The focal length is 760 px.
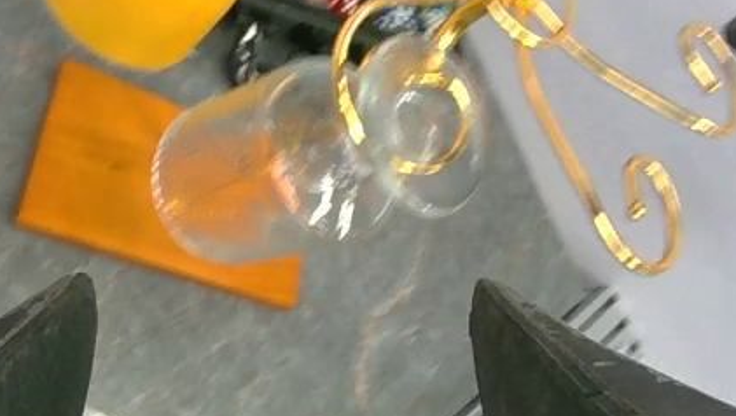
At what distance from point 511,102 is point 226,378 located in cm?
46.6

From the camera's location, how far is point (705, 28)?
2.330 ft

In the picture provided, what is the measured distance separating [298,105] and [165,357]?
32.1 cm

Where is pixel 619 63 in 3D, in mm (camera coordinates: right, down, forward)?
(249, -144, 778)

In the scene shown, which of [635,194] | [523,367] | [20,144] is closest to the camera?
[523,367]

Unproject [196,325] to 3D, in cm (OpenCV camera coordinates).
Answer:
(-12.2, 8.4, 52.9)

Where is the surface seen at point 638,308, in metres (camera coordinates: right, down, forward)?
(0.295, 0.111, 0.862)

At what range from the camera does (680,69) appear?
742 mm

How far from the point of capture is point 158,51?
326mm

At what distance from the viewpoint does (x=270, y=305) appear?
56.7 centimetres

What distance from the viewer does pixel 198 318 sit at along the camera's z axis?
1.743 ft

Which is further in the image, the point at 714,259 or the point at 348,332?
the point at 714,259

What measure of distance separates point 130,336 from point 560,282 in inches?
19.28

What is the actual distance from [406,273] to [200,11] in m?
0.411

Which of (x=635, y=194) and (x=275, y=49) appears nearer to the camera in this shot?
(x=275, y=49)

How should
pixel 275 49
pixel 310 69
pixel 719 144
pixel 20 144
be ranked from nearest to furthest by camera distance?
pixel 310 69
pixel 20 144
pixel 275 49
pixel 719 144

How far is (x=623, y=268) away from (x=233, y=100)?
683 millimetres

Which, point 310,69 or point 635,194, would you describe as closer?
point 310,69

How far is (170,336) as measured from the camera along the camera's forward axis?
51.4cm

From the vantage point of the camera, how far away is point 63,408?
0.401 ft

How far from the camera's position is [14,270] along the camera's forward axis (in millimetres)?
454

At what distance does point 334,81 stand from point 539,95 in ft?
2.011

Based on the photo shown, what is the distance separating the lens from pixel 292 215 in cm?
24.8
